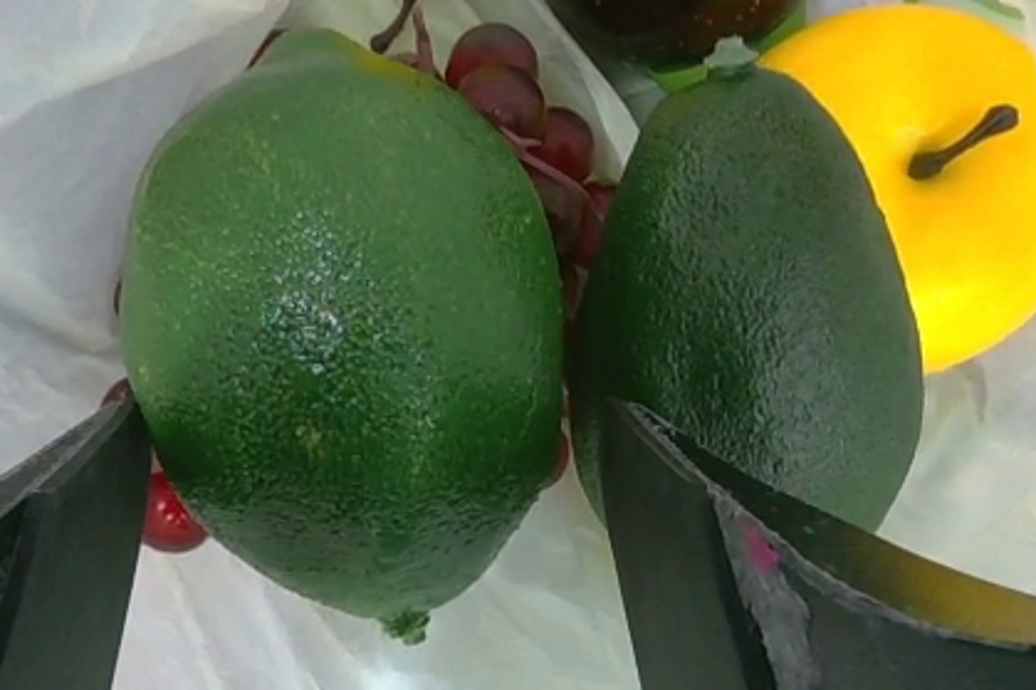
1. Seen from behind a backlit sign showing this photo, does the pear appear to the right or left of the lime?
left
2. Looking from the camera, where would a wedge on the pear stop it from drifting sideways into the lime, left or right?
left
